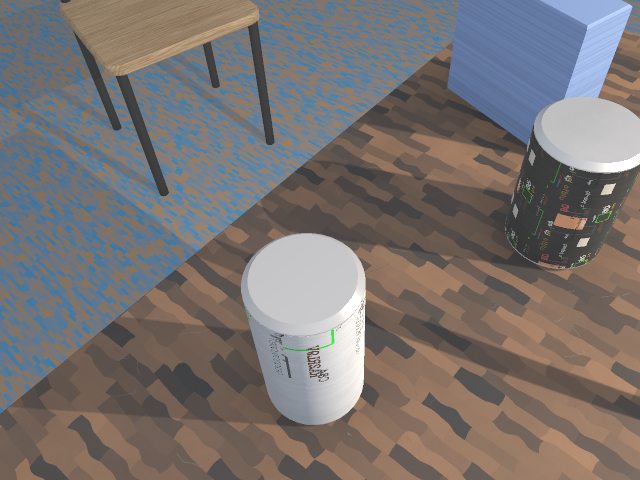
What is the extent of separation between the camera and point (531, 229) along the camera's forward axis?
434mm

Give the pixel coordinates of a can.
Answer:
(573, 181)

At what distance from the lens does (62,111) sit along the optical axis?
2.090 metres

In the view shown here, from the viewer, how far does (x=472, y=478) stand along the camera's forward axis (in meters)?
0.360

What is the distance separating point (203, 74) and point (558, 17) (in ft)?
6.229

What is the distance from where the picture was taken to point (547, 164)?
388mm

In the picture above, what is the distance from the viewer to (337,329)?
0.298 meters

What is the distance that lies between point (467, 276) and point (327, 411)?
159mm

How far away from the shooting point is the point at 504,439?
374 mm

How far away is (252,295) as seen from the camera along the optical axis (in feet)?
1.000

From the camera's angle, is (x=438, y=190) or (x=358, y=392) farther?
(x=438, y=190)

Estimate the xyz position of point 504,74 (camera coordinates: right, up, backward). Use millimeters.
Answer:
(162, 145, -521)

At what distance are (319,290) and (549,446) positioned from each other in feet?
0.616

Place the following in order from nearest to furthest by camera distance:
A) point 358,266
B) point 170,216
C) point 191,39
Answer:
point 358,266
point 191,39
point 170,216

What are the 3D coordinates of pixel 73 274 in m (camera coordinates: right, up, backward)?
(-0.678, -0.095, -1.631)

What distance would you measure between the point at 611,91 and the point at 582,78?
13.6 centimetres

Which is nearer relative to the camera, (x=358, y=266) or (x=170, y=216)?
(x=358, y=266)

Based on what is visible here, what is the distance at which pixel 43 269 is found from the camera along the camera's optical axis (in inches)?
64.86
